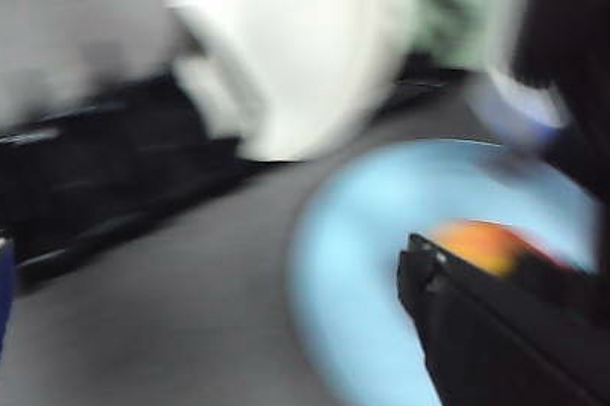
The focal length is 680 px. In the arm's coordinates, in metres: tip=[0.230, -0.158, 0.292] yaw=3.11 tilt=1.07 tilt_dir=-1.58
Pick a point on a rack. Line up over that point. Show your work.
Rack: pixel (109, 183)
Spot straight below the gripper: below the image
Gap right in the image ≈ -0.083 m
Gap up in the image ≈ 0.207 m
Image right, in the arm's axes = (cos(yaw), sin(yaw)) = (cos(3.11), sin(3.11)) = (-1.000, 0.032)
Image up, in the arm's axes = (-sin(yaw), cos(yaw)) = (-0.032, -1.000)
Move = gap right × image right + gap up × image up = -0.083 × (-1.000, 0.032) + 0.207 × (-0.032, -1.000) = (0.076, -0.210) m
Target = tip + move = (0.230, -0.158) + (0.076, -0.210) = (0.306, -0.368) m
Length of the move = √(0.076² + (-0.210)²) = 0.223 m
Lined up before the move (within 0.02 m)? 0.223 ≥ 0.02, so no
